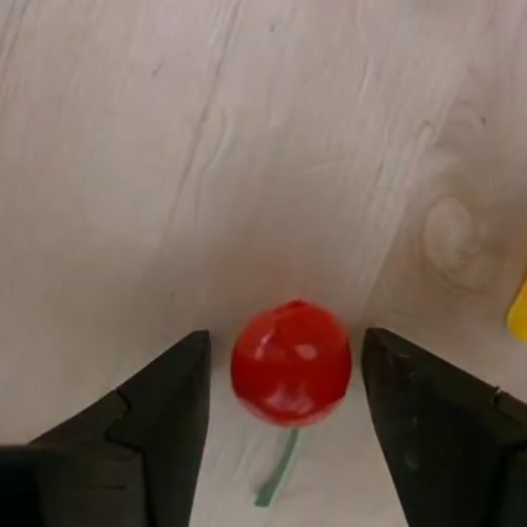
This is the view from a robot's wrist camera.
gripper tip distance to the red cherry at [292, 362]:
2.1 centimetres
